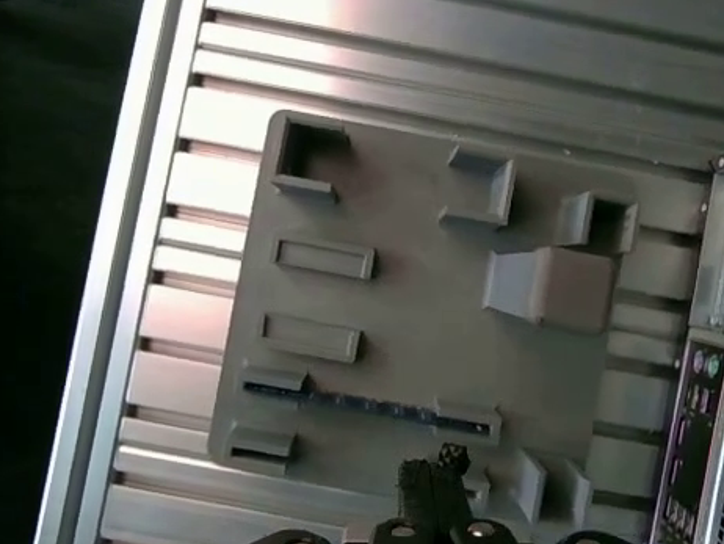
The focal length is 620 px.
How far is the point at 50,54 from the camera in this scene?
1.182m

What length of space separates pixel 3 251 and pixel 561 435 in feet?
3.782

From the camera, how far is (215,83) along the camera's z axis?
37.1cm

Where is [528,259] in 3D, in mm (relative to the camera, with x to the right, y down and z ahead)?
(66, -5, 244)

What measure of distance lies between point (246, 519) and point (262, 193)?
0.622 ft

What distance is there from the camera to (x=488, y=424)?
337 mm

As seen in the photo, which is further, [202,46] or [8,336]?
[8,336]

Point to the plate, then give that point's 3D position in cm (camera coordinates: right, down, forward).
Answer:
(408, 314), at (2.7, 2.4, 35.9)

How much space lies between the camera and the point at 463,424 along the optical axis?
0.337 meters

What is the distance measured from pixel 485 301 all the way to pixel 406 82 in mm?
138

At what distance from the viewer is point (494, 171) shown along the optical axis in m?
0.344

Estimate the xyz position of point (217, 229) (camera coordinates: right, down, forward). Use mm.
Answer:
(-85, -25, 369)

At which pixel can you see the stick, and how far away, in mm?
[362, 402], 353 mm

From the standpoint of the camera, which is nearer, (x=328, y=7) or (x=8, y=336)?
(x=328, y=7)

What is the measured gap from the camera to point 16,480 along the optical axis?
1.194 meters

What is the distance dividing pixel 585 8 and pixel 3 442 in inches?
49.22

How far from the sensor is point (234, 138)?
36.8 centimetres

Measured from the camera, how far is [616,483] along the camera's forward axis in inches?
14.34

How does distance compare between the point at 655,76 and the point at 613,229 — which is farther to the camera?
the point at 655,76
